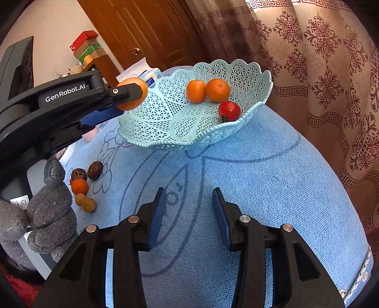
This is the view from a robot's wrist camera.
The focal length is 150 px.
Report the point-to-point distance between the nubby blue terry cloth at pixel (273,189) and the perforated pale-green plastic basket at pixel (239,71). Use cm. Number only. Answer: 18.9
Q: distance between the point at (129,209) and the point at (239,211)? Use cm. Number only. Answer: 13.4
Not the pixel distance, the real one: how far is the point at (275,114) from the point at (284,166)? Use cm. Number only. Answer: 8.3
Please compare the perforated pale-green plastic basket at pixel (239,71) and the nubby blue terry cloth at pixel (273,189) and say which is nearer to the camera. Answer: nubby blue terry cloth
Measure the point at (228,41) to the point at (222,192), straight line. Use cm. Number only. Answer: 86.0
